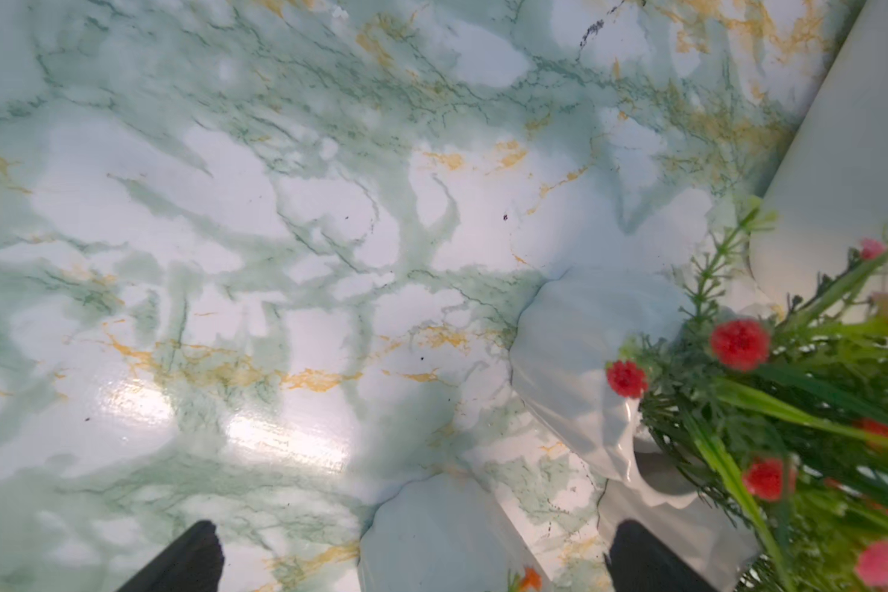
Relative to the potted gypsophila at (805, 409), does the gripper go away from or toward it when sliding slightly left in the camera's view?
away from
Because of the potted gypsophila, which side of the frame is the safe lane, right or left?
left
